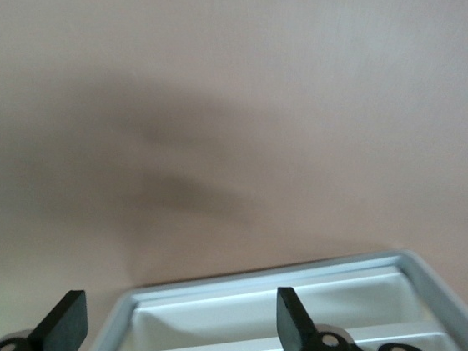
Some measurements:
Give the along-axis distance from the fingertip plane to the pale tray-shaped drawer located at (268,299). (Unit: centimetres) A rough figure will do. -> 12
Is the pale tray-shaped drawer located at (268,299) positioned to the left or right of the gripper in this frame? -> right
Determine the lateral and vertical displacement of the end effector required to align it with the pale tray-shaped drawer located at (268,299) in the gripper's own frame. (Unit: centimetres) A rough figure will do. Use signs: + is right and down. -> (7, 6)
